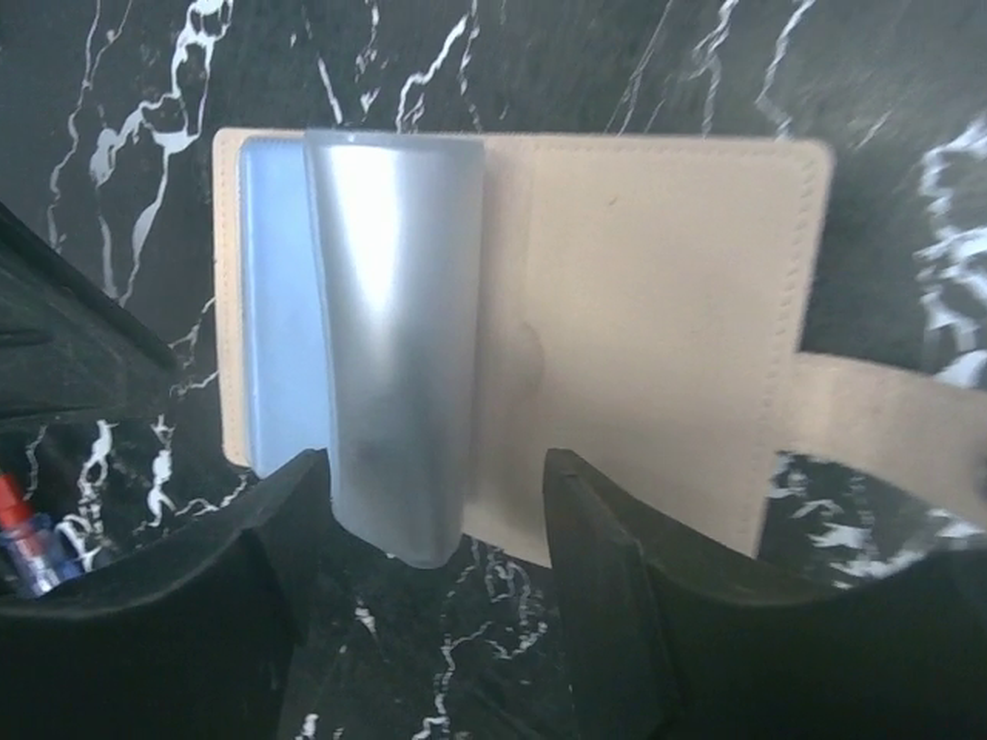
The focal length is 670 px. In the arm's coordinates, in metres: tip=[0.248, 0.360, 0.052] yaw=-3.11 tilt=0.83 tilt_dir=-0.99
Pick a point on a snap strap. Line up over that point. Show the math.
Snap strap: at (915, 438)
Where the gripper would land: (431, 444)
Gap right in the picture: about 0.096 m
Gap up in the picture: about 0.009 m
Picture right, in the arm's axes = (cos(yaw), sin(yaw)) = (cos(-3.11), sin(-3.11)) = (-1.000, -0.032)
Picture up, in the arm's axes = (-sin(yaw), cos(yaw)) = (0.032, -1.000)
Move = gap right * picture right + gap up * picture up = 0.096 * (-1.000, -0.032) + 0.009 * (0.032, -1.000) = (-0.096, -0.012) m
Goal = tip + move = (0.248, 0.360) + (-0.096, -0.012) = (0.152, 0.348) m
Distance to move = sqrt((-0.096)^2 + (-0.012)^2) = 0.097 m
Lined up before the move (within 0.02 m)? 0.097 >= 0.02, so no
